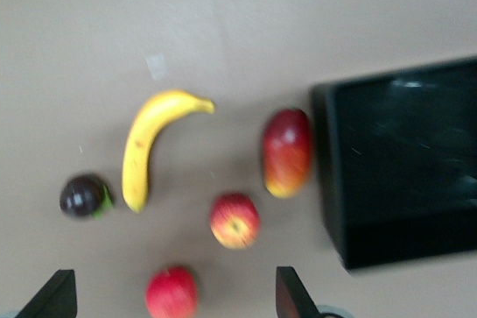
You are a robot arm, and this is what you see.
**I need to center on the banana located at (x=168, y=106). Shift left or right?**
Left

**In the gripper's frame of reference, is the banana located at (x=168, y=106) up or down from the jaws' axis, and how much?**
3.6 inches up

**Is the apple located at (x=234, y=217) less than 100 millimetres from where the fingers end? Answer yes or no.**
No

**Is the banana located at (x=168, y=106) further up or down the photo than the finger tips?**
Up

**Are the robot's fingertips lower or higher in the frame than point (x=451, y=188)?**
Lower

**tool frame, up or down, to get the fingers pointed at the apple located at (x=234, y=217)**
Down

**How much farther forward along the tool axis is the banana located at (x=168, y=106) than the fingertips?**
11.1 inches

